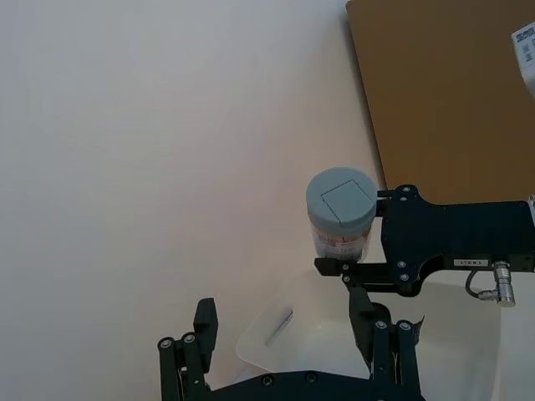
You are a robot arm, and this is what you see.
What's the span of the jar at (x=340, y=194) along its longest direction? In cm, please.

7.0 centimeters

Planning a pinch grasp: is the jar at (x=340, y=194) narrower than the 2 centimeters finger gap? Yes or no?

no

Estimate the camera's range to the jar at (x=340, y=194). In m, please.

0.233 meters

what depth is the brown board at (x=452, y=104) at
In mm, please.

698 millimeters

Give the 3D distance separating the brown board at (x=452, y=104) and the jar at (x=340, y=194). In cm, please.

61.0 centimeters

